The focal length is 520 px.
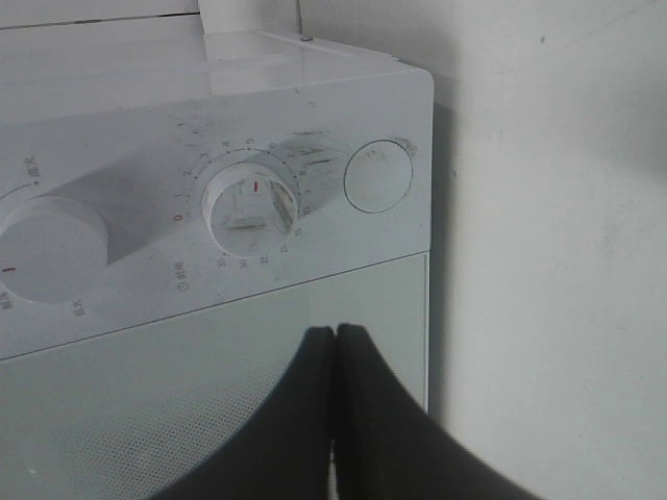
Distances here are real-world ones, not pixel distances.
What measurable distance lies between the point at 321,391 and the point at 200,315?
0.530 feet

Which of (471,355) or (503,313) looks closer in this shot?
(503,313)

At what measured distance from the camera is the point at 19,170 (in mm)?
188

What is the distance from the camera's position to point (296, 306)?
0.837 ft

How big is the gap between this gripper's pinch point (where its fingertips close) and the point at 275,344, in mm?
145

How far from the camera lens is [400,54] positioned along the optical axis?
294 mm

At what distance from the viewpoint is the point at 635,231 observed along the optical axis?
0.566 feet

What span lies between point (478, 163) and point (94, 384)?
201mm

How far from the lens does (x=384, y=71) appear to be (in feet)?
0.762

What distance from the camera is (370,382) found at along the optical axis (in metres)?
0.090

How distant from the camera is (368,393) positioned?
0.283ft

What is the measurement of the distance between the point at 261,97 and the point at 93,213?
3.08 inches

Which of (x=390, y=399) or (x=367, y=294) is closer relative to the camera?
(x=390, y=399)

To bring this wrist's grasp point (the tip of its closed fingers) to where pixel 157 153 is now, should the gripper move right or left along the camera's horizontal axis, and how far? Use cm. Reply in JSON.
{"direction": "left", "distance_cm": 6.8}

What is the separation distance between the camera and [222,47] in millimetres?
345

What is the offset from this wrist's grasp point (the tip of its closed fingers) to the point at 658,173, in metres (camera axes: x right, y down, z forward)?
(0.099, -0.049, 0.040)

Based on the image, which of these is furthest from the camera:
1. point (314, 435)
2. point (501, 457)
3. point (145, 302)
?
point (501, 457)

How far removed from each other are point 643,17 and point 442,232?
0.504 ft

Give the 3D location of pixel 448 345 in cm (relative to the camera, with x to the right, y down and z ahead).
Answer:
(6.9, 6.9, 31.2)

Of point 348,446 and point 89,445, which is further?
point 89,445

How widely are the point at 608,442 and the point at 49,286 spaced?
21.9 centimetres

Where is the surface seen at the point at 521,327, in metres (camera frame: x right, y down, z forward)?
(0.087, 0.045, 0.241)

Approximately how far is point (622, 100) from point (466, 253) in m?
0.119

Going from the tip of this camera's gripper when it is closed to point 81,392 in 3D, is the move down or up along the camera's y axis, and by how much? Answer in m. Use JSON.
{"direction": "down", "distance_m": 0.040}

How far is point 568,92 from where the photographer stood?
18.7 centimetres

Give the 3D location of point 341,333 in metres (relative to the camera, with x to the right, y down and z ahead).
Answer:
(0.002, 0.022, 0.112)

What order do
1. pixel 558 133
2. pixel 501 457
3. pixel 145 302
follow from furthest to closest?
1. pixel 501 457
2. pixel 145 302
3. pixel 558 133
